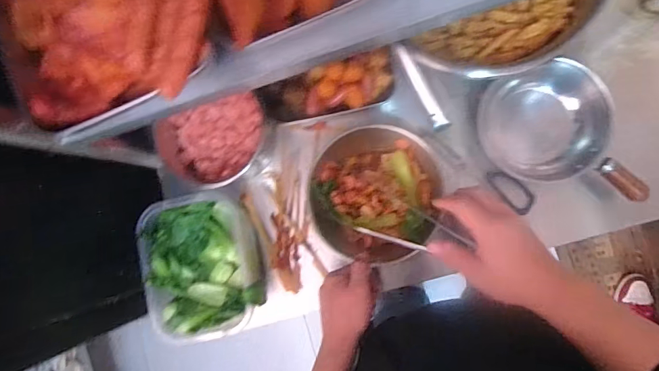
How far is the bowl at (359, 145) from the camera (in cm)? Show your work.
Edge pixels: (375, 125), (375, 264)
True size ≈ 19.6 cm
Size in the image = 264 - 125 = 139 px
Focal length ≈ 420 px
Distance = focal length × true size / size in the image = 420 × 19.6 / 139 = 59.2 cm
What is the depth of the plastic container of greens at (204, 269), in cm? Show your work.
Edge pixels: (200, 191), (200, 340)
True size ≈ 21.5 cm
Size in the image = 340 - 191 = 149 px
Distance = focal length × true size / size in the image = 420 × 21.5 / 149 = 60.6 cm
